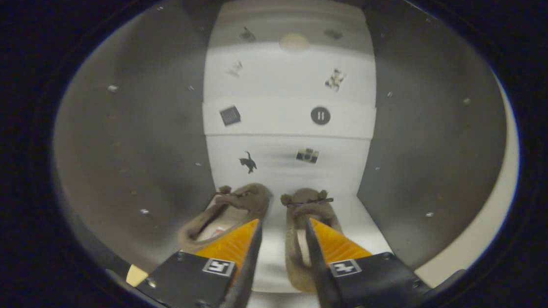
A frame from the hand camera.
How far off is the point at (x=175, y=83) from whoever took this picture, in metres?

0.208

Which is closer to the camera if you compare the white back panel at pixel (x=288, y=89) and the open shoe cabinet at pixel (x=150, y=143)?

open shoe cabinet

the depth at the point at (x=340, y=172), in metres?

0.340

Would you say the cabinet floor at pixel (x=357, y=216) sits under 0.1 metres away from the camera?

no

